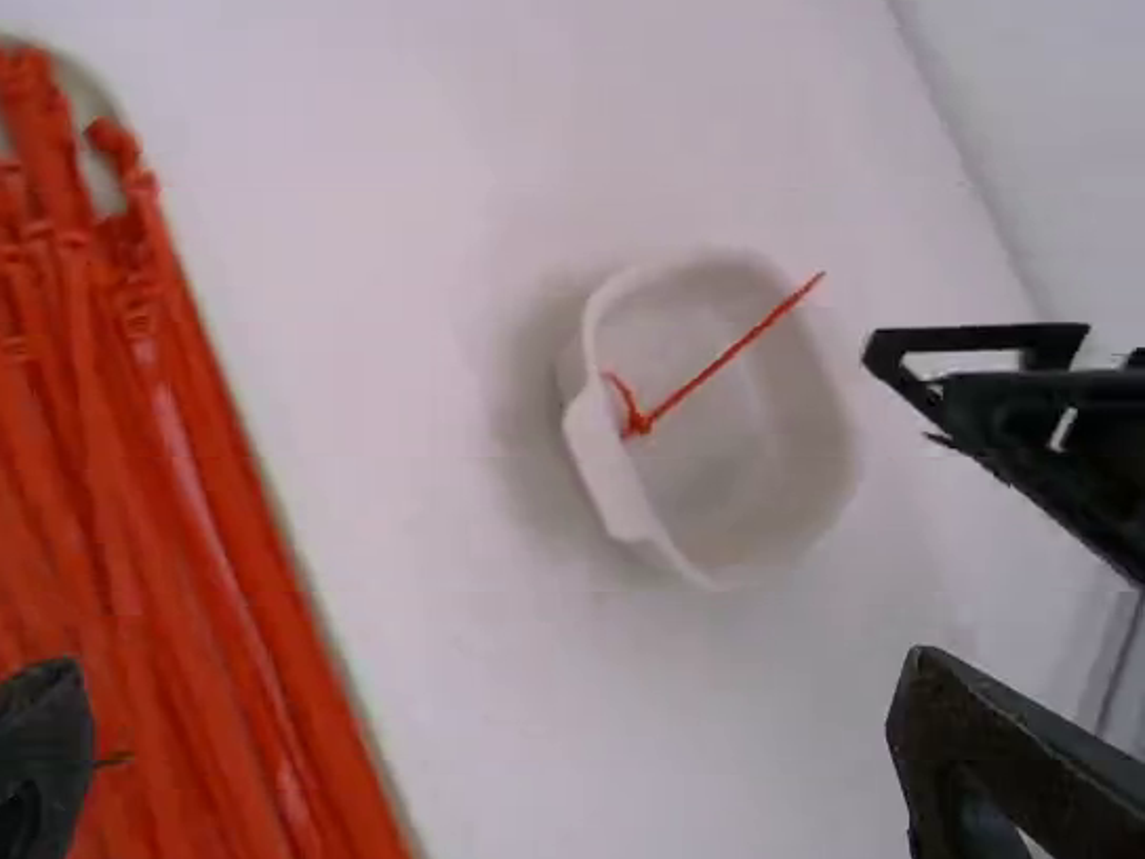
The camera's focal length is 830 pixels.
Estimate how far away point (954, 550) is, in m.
0.558
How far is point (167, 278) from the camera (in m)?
0.254
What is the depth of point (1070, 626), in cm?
64.4
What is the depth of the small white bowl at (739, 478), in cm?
39.2
